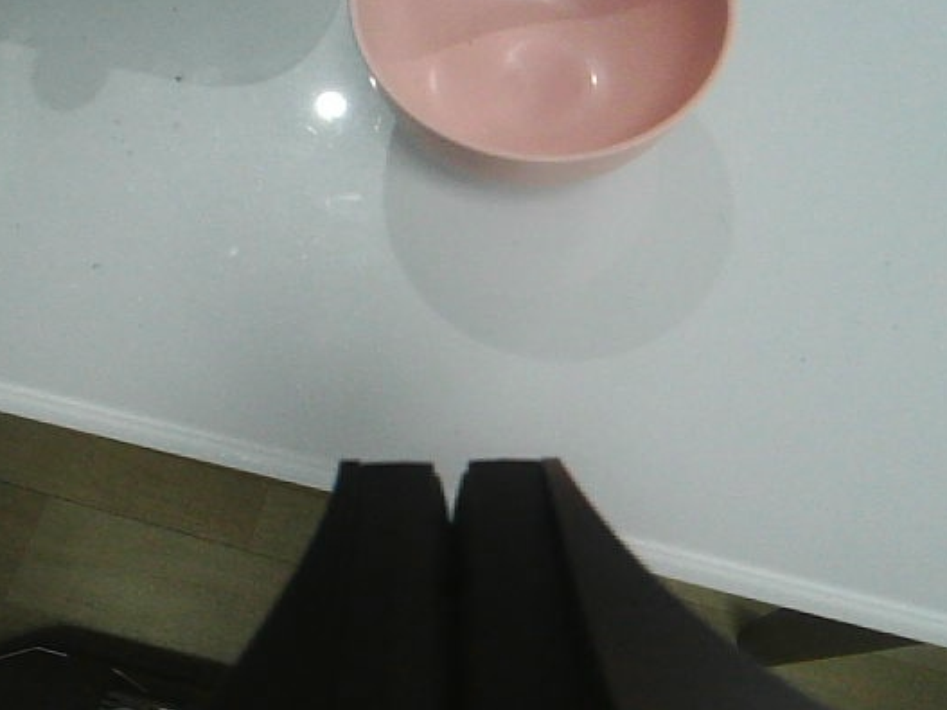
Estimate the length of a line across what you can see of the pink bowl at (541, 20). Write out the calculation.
True size ≈ 12.9 cm
Edges: (354, 28), (728, 28)
Size in the image = 728 − 354 = 374 px
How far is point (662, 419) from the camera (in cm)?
31.3
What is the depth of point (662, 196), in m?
0.35
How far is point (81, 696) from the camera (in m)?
0.91
